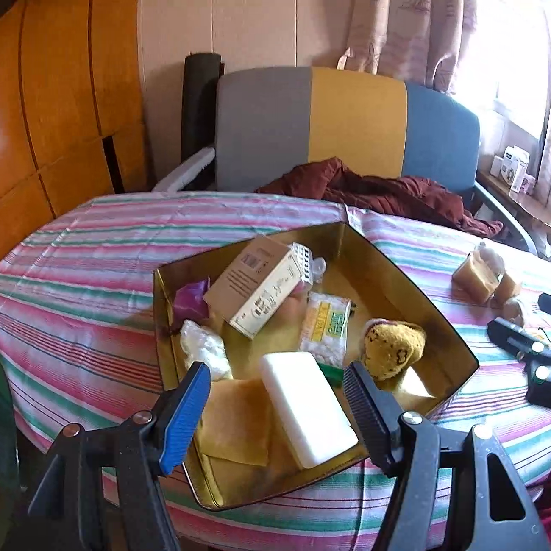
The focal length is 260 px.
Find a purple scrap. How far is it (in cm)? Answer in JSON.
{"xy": [191, 296], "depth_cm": 28.7}
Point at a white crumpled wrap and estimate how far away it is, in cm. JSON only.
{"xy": [204, 347], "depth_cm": 24.3}
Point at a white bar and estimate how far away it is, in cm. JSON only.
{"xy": [307, 407], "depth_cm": 18.7}
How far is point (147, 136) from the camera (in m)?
1.114
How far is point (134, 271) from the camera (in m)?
0.379
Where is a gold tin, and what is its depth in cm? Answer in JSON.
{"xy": [409, 288], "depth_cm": 28.1}
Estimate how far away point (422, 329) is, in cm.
24.9
